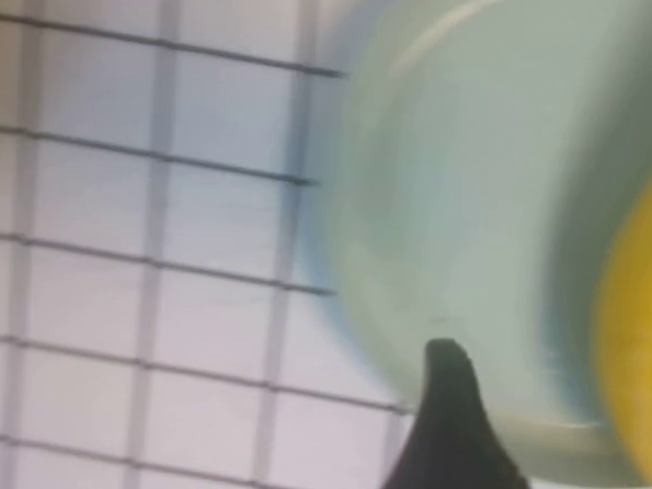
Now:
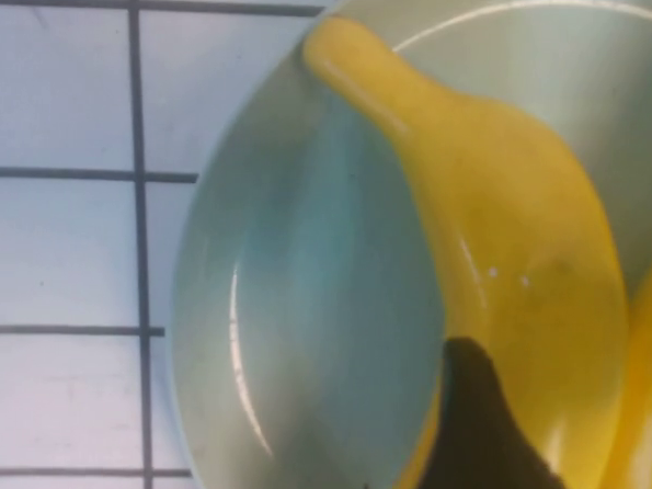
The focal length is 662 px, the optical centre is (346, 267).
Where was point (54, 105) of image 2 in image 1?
[238, 13]
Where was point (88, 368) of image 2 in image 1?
[227, 206]
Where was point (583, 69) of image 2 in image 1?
[615, 32]
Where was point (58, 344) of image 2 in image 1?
[210, 185]
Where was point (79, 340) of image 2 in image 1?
[225, 184]
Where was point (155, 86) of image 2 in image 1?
[310, 7]
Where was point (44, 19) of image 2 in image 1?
out of view
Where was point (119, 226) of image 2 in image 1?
[268, 104]
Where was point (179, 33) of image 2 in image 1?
out of view
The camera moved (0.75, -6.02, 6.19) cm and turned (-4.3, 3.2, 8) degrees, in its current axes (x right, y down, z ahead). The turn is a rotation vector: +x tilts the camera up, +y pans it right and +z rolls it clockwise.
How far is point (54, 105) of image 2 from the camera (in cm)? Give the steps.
Match in image 1: (238, 13)
Lens distortion: small
Without the rotation = (238, 13) rotated by (4.3, -3.2, -8) degrees = (156, -28)
Disparity in y = -28 - 105 = -133 px
Pixels from centre = -28 - 267 = -295 px
Depth = (focal length · move down - pixels from centre · move ahead) / disparity = (662 · (-6.02) - (-295) · 6.19) / (-133) = (-3985.24 - (-1826.05)) / (-133) = -2159.19 / (-133) = 16.2 cm
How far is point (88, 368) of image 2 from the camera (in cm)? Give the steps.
Match in image 1: (227, 206)
Lens distortion: small
Without the rotation = (227, 206) rotated by (4.3, -3.2, -8) degrees = (176, 175)
Disparity in y = 175 - 368 = -193 px
Pixels from centre = 175 - 267 = -92 px
Depth = (focal length · move down - pixels from centre · move ahead) / disparity = (662 · (-6.02) - (-92) · 6.19) / (-193) = (-3985.24 - (-569.48)) / (-193) = -3415.76 / (-193) = 17.7 cm
